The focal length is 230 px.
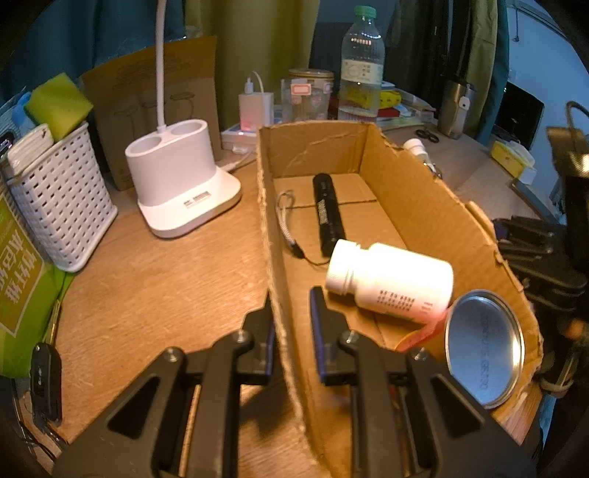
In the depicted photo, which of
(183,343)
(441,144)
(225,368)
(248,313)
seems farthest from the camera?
(441,144)

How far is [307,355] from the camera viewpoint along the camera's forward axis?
0.122 m

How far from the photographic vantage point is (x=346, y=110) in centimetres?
29.3

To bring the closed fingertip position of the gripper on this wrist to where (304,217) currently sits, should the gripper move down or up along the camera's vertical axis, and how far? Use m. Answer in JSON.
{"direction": "up", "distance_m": 0.054}

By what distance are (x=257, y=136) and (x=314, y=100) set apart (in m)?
0.115

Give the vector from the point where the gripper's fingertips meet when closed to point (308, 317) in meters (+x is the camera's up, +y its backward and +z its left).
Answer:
(-0.016, -0.010, -0.011)

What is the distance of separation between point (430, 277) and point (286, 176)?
0.184 m

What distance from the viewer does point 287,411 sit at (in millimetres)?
100

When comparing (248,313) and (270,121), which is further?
(270,121)

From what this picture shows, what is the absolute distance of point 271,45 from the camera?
11.55 inches

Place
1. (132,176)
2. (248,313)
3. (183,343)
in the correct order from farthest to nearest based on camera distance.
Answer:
(132,176)
(183,343)
(248,313)

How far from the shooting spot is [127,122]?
187mm

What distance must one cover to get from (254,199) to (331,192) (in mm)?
78

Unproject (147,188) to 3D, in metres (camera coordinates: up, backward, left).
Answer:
(0.049, -0.182, 0.139)

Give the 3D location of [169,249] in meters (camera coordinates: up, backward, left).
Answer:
(-0.010, -0.174, 0.106)

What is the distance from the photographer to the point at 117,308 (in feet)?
0.429

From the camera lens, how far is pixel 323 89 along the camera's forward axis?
9.25 inches

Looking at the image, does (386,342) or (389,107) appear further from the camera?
(389,107)

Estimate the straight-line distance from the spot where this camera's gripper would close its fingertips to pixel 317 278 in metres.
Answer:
0.036

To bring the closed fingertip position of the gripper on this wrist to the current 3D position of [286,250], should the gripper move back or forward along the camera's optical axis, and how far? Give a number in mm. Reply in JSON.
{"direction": "forward", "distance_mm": 46}

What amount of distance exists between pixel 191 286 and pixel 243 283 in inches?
1.55

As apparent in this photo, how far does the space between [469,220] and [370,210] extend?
0.356 ft

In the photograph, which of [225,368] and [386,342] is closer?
[225,368]

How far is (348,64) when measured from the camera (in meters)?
0.237

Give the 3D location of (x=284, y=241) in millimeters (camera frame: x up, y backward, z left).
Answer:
(-2, -181, 7)

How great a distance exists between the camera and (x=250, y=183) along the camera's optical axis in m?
0.243

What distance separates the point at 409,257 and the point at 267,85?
0.390 meters
